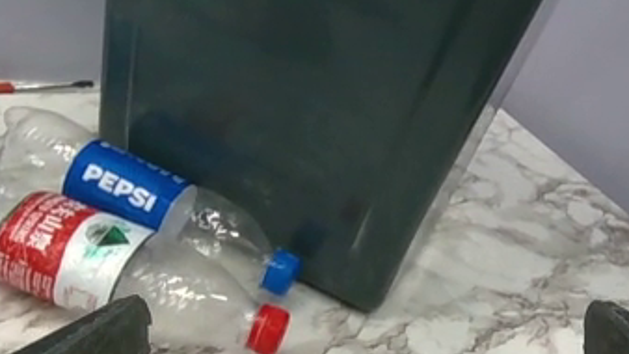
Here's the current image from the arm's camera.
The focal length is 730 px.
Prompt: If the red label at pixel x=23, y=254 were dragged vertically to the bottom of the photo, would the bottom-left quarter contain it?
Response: yes

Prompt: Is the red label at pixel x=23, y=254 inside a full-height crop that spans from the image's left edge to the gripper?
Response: yes

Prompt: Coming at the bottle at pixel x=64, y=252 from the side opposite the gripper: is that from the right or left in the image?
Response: left

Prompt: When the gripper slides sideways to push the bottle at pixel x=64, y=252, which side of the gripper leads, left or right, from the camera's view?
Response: left

